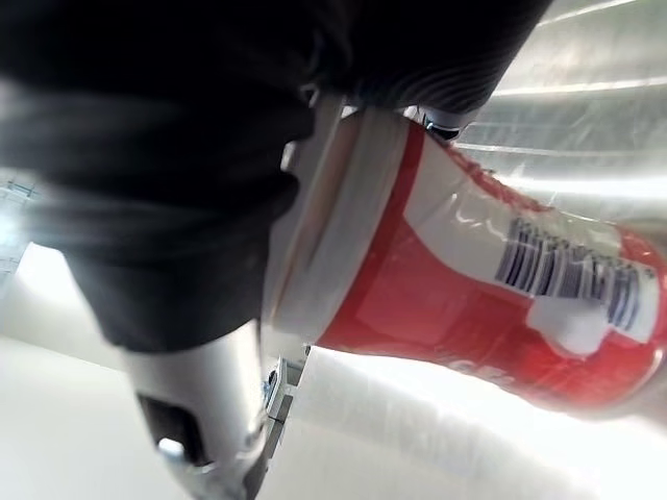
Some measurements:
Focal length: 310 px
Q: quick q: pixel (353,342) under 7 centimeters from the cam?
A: no
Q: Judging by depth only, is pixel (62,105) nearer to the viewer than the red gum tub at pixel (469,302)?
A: yes
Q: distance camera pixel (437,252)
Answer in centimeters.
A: about 8.7 centimeters
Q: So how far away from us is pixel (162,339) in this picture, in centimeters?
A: about 6.0 centimeters
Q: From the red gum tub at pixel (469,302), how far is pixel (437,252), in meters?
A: about 0.019 meters
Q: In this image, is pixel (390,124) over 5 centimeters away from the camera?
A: yes
